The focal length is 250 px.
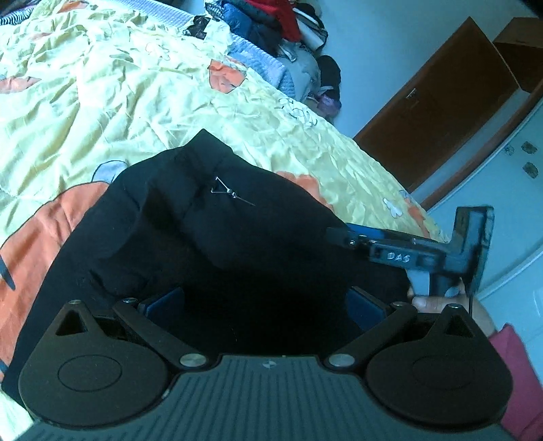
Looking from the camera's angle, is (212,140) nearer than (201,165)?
No

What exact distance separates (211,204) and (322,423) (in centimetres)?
18.7

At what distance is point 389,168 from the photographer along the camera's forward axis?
7.539 ft

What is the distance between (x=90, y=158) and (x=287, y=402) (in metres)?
0.227

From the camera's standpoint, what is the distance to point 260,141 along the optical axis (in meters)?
0.342

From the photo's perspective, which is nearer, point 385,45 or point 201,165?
point 201,165

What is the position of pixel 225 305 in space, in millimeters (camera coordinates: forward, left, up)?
(163, 29, -53)

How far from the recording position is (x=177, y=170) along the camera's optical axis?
20.0 cm

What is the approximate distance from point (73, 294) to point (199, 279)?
8.4 centimetres

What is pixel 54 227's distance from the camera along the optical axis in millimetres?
131

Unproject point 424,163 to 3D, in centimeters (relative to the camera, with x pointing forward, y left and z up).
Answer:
(215.9, -158.3, 64.9)

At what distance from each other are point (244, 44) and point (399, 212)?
2.577ft

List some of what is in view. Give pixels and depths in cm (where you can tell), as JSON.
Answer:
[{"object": "red sleeve", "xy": [519, 372]}, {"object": "yellow flowered bed cover", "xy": [101, 101], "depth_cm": 21.1}, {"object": "brown door", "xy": [441, 112], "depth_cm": 179.2}]

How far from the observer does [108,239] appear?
0.463 ft

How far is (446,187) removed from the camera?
1.259 metres

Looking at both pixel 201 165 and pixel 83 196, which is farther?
pixel 201 165

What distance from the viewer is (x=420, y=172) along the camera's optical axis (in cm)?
222.7

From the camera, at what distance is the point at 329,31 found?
66.31 inches
